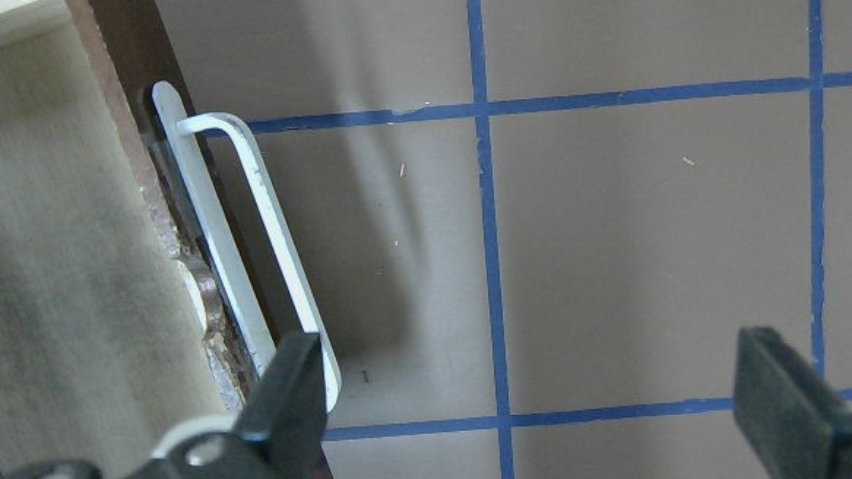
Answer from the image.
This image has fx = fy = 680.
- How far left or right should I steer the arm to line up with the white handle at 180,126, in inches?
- left 6.2 in
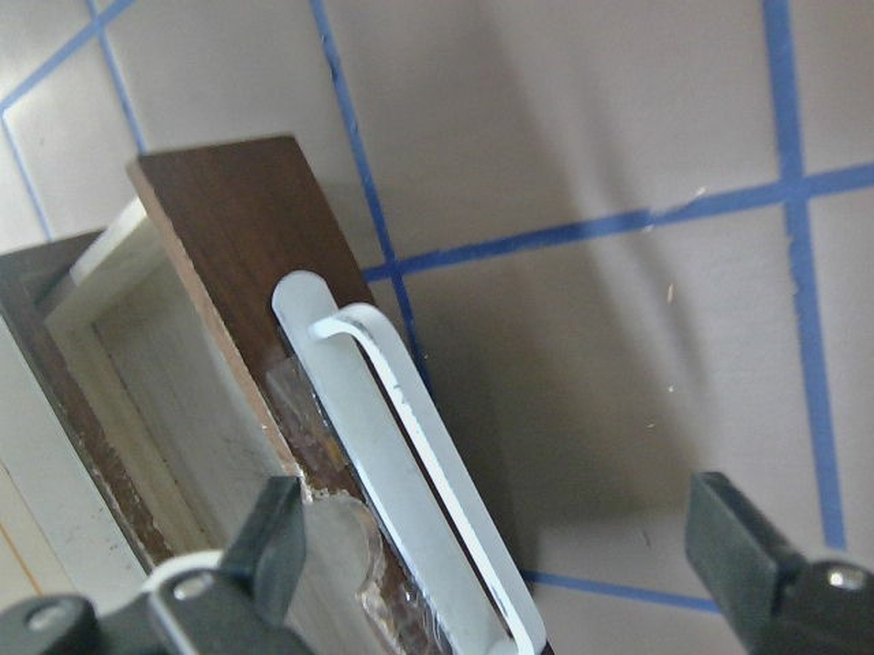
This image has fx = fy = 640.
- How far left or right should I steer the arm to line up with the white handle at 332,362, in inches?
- left 2.3 in
